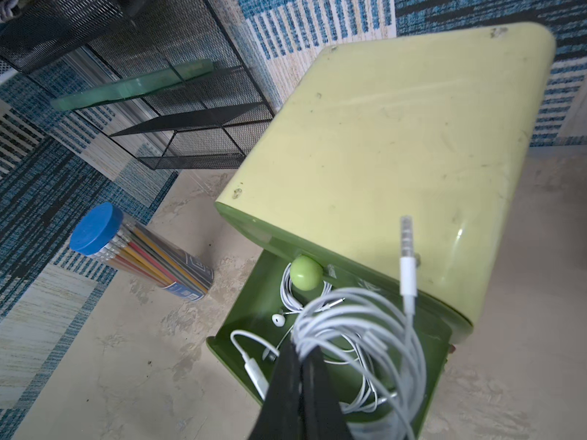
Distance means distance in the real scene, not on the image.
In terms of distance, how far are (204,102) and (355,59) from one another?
421 mm

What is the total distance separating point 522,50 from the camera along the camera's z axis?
0.502ft

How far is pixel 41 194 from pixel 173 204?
0.828 feet

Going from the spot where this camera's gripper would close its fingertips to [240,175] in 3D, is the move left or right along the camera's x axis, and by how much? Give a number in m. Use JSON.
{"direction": "left", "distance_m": 0.049}

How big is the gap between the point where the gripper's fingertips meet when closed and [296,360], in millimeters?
13

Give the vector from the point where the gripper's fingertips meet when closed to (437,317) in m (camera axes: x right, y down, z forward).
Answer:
(0.070, -0.004, 0.028)

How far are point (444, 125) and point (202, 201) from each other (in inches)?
22.50

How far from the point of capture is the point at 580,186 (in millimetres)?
307

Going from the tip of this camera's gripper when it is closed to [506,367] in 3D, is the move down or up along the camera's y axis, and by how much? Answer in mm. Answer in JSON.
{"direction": "down", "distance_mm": 94}

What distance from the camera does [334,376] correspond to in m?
0.263

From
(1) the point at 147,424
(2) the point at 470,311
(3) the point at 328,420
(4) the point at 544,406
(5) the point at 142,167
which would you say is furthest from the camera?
(5) the point at 142,167

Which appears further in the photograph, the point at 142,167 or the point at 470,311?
the point at 142,167

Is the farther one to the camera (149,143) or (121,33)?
(149,143)

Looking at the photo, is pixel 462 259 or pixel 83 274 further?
pixel 83 274

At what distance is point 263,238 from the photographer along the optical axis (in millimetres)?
208

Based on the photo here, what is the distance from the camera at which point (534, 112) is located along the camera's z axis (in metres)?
0.144

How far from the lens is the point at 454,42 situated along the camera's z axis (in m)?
0.180

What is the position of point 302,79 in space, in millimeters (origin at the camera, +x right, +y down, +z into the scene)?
(9, -132, 247)

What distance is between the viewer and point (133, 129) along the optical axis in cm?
53.3

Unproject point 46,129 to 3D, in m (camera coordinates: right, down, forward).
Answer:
(-0.524, -0.179, 0.538)

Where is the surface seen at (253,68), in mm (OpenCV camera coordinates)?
(-73, -258, 452)

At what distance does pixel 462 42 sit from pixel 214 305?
1.518ft

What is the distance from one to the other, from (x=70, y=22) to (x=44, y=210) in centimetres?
41.0

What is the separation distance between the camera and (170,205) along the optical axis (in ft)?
2.200

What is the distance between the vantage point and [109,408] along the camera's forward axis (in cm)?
42.8

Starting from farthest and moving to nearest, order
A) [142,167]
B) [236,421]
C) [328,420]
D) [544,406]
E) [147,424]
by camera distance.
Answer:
[142,167] → [147,424] → [236,421] → [544,406] → [328,420]

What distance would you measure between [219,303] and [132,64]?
48.7cm
